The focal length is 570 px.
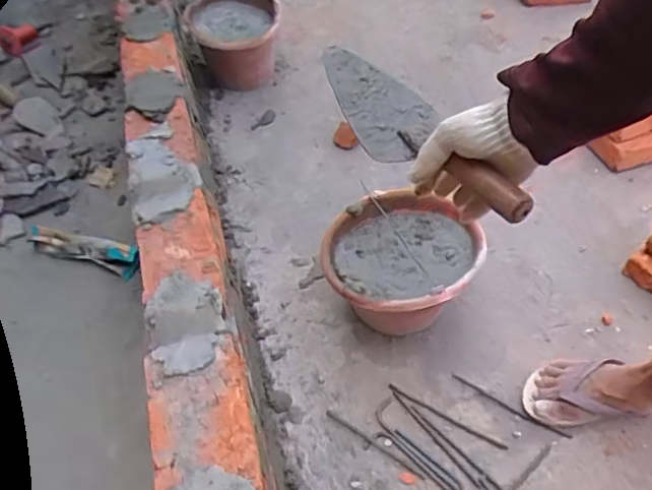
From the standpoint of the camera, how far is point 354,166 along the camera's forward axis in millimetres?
1198

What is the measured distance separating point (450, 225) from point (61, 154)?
85.5 centimetres

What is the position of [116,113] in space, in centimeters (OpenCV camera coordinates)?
(-49.3, -30.9, 133.1)

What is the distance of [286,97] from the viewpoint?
1323mm

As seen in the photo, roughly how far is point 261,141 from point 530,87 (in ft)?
2.819

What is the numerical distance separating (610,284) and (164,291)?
0.769 m

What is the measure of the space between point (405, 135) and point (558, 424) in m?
0.526

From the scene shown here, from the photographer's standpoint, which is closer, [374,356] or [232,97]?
[374,356]

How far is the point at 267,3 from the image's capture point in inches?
52.17

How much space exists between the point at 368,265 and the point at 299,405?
247 mm

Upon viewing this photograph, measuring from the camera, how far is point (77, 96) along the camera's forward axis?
4.482 ft

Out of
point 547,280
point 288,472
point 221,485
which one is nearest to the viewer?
point 221,485

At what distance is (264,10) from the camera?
132.5cm

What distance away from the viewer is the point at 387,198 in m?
0.937

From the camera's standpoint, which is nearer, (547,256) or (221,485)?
(221,485)

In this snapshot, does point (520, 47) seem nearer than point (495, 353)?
No

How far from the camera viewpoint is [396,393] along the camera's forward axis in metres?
0.902

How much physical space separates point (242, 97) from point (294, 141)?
203 millimetres

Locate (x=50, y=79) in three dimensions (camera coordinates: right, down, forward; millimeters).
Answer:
(-686, -411, 1408)

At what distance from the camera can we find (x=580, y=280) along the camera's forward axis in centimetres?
101.3

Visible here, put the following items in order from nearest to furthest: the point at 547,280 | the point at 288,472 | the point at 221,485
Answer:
the point at 221,485
the point at 288,472
the point at 547,280

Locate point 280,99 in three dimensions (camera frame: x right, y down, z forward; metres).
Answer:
(-0.105, -0.340, 1.320)

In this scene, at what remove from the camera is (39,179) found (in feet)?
3.909
